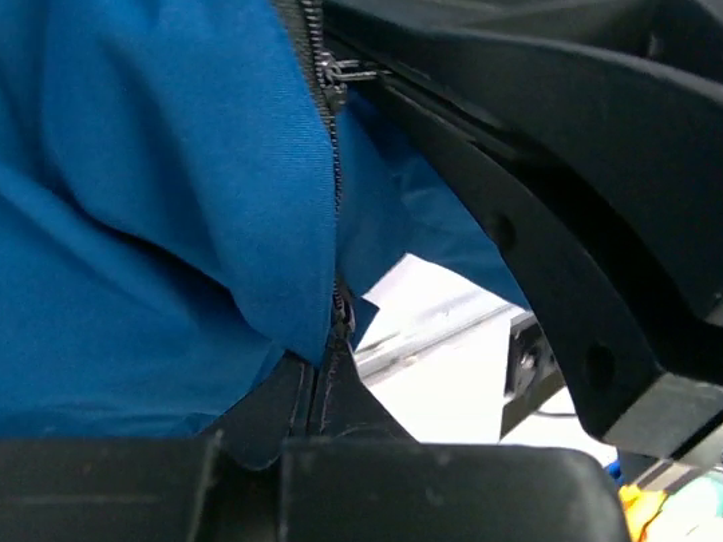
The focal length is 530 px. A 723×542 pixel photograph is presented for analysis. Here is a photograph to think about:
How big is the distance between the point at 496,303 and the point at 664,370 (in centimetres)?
38.3

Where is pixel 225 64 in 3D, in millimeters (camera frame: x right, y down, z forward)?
(-24, -36, 92)

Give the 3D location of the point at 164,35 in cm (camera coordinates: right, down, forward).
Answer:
(-3.4, -4.0, 9.0)

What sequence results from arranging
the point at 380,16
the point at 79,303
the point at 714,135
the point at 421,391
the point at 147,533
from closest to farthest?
the point at 147,533
the point at 714,135
the point at 380,16
the point at 79,303
the point at 421,391

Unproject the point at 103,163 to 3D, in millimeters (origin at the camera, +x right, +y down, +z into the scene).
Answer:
(-57, -24, 115)

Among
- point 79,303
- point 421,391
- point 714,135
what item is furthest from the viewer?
point 421,391

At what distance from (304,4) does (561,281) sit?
2.50 inches

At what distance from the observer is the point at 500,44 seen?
9.1 centimetres

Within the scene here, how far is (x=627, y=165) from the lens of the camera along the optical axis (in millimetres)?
74

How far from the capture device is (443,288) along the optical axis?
389 mm

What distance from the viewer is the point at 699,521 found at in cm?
70.7

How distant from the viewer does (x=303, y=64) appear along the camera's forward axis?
0.306ft

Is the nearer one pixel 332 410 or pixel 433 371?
pixel 332 410

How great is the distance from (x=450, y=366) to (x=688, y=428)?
0.34 meters

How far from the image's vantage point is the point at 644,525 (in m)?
0.70

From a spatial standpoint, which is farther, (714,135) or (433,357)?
(433,357)

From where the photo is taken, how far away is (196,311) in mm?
151

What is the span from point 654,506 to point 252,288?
79.6 cm

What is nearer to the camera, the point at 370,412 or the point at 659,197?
the point at 659,197

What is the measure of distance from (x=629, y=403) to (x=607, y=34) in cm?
7.2

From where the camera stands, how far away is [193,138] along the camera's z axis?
97 mm

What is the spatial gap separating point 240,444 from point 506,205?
0.205 feet

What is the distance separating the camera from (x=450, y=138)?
10.6 centimetres
